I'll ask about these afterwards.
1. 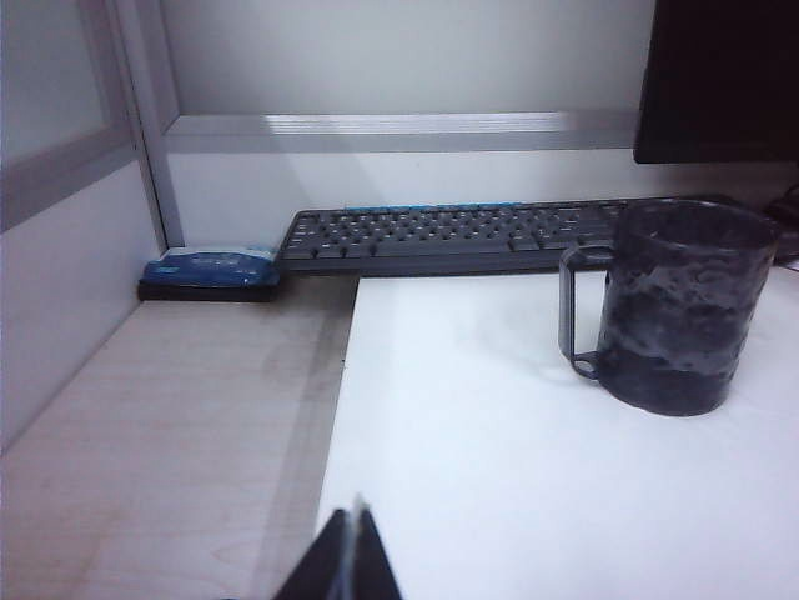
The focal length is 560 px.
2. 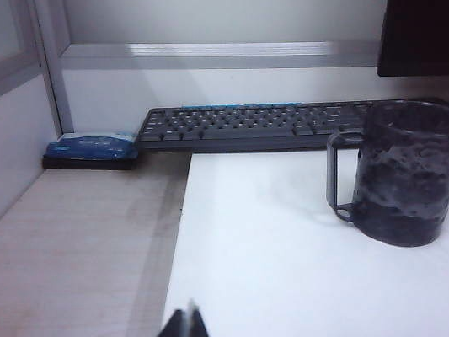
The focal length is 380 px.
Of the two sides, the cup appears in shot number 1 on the right.
